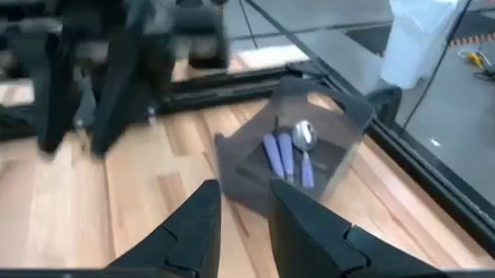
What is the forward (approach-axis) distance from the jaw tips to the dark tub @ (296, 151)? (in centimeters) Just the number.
37.9
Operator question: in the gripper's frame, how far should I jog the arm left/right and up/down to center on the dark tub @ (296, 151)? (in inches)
right: 4.1, down: 6.2
